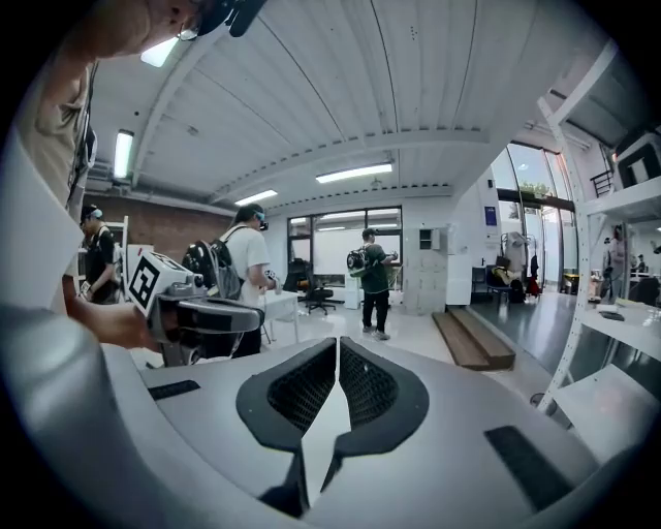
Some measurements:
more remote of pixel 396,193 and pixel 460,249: Pixel 396,193.
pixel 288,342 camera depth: 2.2 meters.
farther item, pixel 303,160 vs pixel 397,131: Pixel 303,160.
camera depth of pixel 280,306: 1.6 meters.
